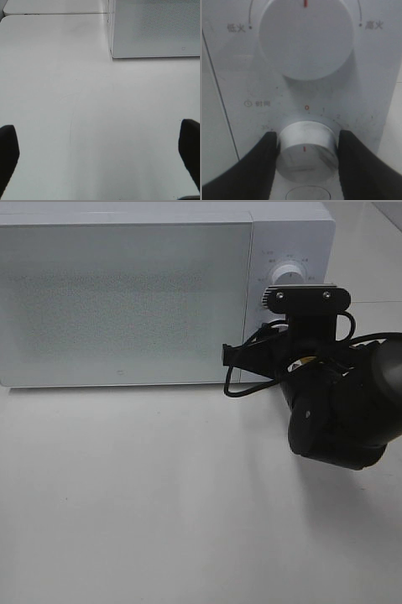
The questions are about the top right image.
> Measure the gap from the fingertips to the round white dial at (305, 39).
0.066 meters
